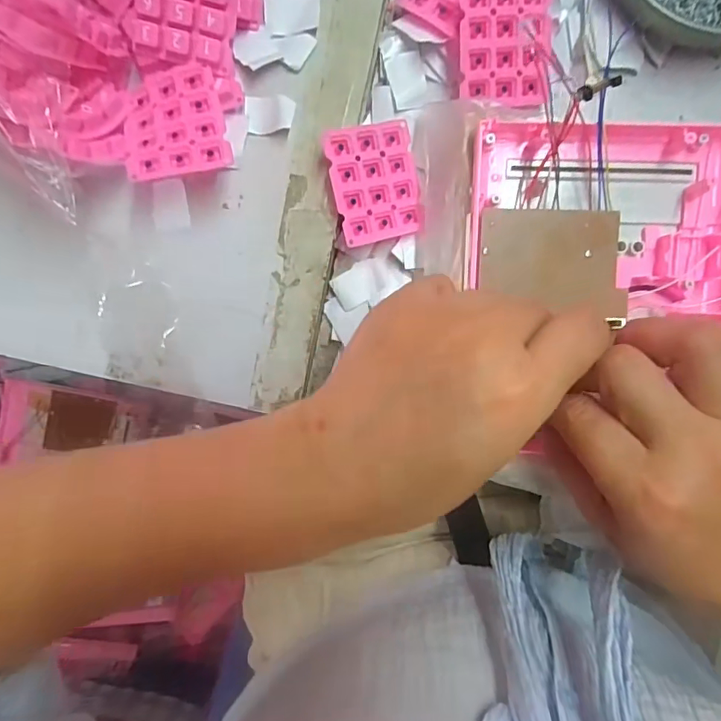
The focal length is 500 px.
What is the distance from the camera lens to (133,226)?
11.07 inches

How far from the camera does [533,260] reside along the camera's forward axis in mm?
251

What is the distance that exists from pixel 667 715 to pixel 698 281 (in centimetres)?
19.7

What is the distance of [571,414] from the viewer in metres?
0.206

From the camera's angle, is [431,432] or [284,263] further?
[284,263]

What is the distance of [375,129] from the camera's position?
26.6 centimetres

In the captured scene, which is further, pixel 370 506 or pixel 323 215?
pixel 323 215

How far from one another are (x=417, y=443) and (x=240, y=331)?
0.148 m

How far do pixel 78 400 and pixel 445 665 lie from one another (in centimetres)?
56.5

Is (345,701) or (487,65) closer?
(345,701)

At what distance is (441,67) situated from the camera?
27.6cm

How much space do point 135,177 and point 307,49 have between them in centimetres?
11.6

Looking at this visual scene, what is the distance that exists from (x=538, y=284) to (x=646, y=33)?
15.6 cm

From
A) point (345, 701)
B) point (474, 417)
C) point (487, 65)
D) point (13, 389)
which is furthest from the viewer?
point (13, 389)

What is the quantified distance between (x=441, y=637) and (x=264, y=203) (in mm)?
236

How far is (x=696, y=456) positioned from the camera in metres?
0.183

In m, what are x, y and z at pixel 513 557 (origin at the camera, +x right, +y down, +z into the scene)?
(0.085, 0.109, 0.277)

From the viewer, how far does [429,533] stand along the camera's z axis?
1.199 feet

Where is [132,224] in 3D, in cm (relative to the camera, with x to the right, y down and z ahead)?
(-12.8, -7.6, 28.1)

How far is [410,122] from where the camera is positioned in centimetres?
27.7

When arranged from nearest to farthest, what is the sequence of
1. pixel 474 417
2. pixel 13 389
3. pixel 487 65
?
pixel 474 417, pixel 487 65, pixel 13 389

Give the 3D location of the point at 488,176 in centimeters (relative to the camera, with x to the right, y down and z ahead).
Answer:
(6.4, -9.2, 25.1)

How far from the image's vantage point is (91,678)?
27.76 inches
